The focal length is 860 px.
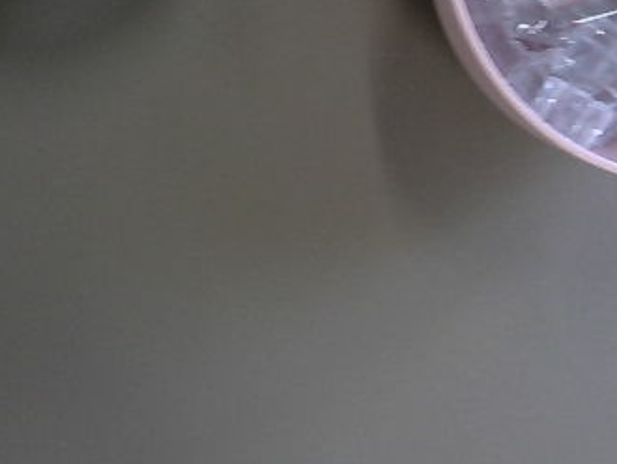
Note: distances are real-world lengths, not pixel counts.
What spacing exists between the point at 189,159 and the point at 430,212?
109mm

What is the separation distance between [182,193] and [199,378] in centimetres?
7.9

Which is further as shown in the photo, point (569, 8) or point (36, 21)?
point (36, 21)

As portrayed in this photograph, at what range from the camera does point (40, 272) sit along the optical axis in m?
0.364

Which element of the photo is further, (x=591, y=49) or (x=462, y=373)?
(x=462, y=373)

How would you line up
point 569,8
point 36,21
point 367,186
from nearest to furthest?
point 569,8
point 36,21
point 367,186

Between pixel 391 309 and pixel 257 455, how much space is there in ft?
0.278

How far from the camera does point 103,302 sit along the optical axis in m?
0.369

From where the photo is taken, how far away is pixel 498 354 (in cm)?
39.5

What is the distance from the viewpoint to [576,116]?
1.107 feet

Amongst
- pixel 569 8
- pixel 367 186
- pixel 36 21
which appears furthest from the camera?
pixel 367 186

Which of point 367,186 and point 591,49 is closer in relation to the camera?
point 591,49

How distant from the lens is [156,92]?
1.193 feet

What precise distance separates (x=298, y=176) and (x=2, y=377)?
0.477ft

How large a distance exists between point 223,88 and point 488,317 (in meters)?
0.157

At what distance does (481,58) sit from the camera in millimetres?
301

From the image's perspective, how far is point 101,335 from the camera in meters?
0.370

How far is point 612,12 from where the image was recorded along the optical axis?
13.06 inches

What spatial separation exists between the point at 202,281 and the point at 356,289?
0.067 metres

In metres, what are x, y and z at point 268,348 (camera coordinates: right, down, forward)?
(-0.017, 0.050, 0.380)

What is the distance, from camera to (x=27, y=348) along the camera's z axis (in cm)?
36.6

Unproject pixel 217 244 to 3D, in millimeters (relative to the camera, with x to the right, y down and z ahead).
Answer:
(-38, 5, 373)

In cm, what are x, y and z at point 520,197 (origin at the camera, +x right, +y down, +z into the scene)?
(9.7, -1.6, 39.1)
